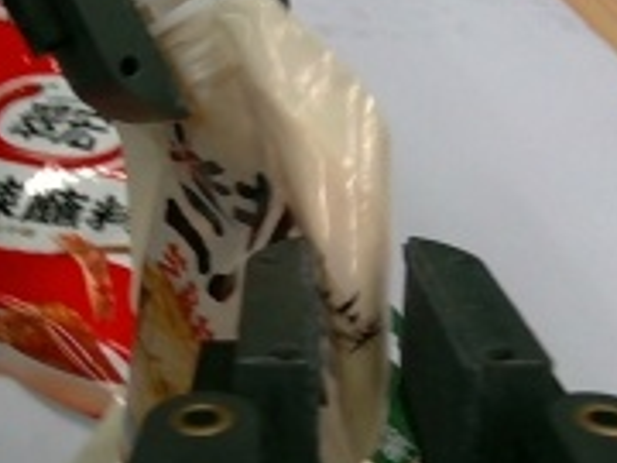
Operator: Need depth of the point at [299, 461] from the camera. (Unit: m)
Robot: 0.075 meters.
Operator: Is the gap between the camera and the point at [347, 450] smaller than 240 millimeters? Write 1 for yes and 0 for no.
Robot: 1
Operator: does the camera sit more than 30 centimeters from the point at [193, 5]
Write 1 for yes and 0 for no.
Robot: 0
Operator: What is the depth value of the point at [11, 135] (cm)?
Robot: The camera is 35.0 centimeters from the point at [11, 135].
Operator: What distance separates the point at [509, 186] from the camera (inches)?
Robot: About 15.4 inches from the camera.
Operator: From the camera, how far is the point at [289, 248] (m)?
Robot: 0.111 meters or so.
